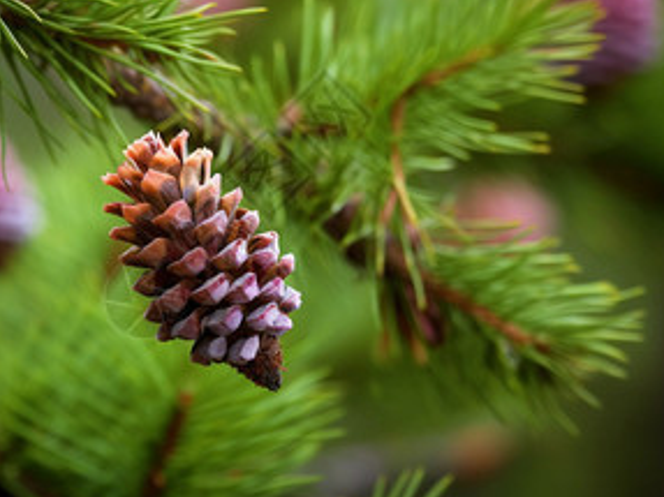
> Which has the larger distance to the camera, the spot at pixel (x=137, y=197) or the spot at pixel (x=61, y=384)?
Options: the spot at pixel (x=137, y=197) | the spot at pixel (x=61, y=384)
the spot at pixel (x=61, y=384)
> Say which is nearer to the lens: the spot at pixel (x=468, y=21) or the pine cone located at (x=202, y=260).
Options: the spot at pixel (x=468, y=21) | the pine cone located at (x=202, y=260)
the pine cone located at (x=202, y=260)
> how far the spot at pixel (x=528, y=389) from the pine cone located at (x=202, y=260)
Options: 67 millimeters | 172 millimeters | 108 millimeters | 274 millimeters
108 millimeters
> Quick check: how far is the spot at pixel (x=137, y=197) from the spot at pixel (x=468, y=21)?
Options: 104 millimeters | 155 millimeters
104 millimeters
